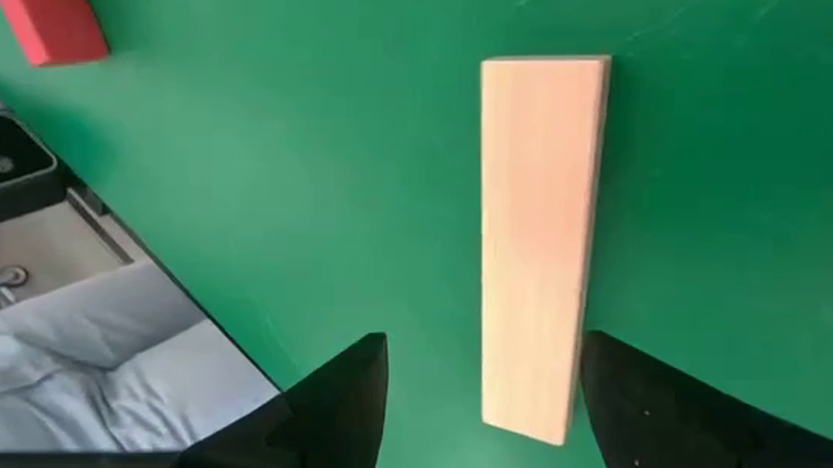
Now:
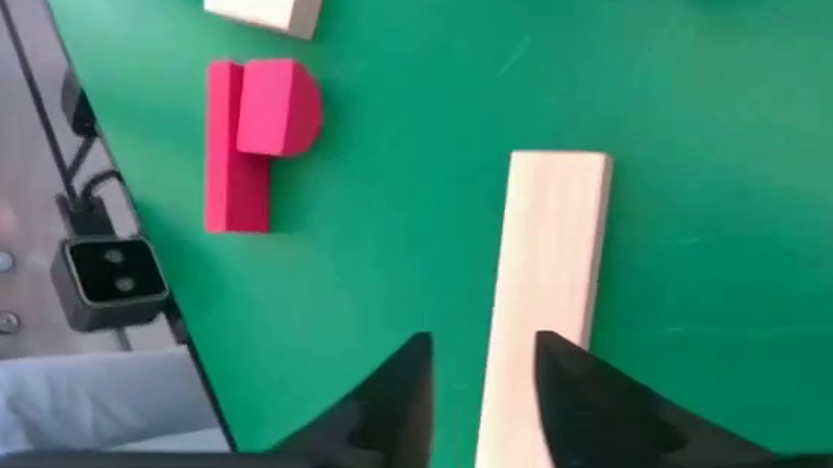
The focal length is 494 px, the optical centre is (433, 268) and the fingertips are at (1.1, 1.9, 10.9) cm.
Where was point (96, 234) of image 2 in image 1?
out of view
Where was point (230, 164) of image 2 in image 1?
out of view
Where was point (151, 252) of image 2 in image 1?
[20, 127]
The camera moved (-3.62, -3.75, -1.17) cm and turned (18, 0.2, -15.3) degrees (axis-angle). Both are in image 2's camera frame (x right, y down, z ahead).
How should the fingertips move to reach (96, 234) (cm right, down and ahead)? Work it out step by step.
Match in image 1: out of view, so can't triangulate
Depth: about 27.9 cm
Right of the camera: about -19.3 cm
Down from the camera: about -1.9 cm
Offset = (right, down, depth) - fingertips = (-19.3, -1.9, 27.9) - (1.1, 1.9, 10.9) = (-20.4, -3.8, 17.0) cm
Between the fingers? no
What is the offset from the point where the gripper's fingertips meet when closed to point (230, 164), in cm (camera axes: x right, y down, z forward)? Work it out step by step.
Match in image 1: out of view, so can't triangulate
Depth: about 21.7 cm
Right of the camera = (x - centre x) * depth / focal length = (230 - 433) * 21.7 / 494 = -8.9 cm
Down from the camera = (y - centre y) * depth / focal length = (164 - 268) * 21.7 / 494 = -4.6 cm
Offset = (right, down, depth) - fingertips = (-8.9, -4.6, 21.7) - (1.1, 1.9, 10.9) = (-10.0, -6.5, 10.8) cm
Between the fingers? no
